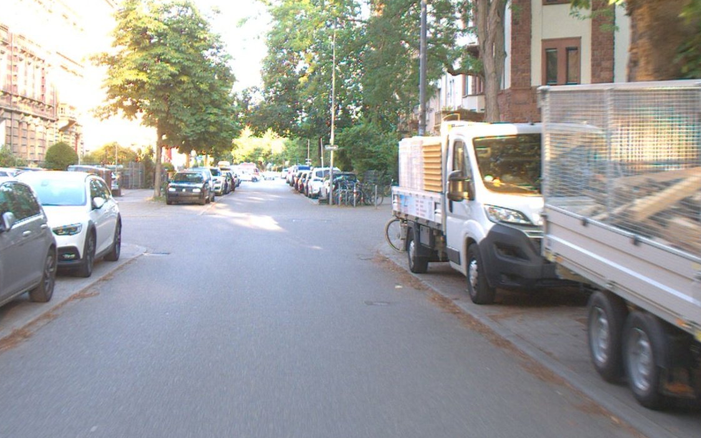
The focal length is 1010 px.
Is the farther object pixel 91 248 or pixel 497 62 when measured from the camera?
pixel 497 62

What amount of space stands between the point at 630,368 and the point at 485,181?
5.12 metres

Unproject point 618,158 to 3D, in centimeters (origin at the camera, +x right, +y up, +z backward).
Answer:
(190, 41, -726)

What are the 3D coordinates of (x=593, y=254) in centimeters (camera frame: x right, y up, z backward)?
(186, -25, -788)

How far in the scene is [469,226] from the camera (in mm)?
12743

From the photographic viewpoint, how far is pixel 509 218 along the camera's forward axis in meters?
12.0

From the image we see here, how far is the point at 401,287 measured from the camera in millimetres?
14154

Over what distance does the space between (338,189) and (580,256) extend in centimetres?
3972

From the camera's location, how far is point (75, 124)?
72093 millimetres

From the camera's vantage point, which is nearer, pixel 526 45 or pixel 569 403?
pixel 569 403

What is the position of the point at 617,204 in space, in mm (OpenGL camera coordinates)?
(1909, 104, -7370)

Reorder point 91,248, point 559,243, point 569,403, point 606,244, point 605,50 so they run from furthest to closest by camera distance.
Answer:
point 605,50
point 91,248
point 559,243
point 606,244
point 569,403

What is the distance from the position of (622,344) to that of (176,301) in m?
6.13

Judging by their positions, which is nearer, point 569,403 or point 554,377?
point 569,403

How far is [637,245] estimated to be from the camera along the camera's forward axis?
7.07 m

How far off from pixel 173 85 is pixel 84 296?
113 feet

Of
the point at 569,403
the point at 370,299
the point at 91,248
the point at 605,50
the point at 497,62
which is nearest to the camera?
the point at 569,403

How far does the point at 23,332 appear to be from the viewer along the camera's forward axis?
9.64 m

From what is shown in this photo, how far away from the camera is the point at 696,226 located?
6.24 m

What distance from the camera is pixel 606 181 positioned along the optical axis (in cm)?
773

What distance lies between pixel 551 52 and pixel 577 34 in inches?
300

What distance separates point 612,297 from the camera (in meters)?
7.64

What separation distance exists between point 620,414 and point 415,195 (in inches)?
375
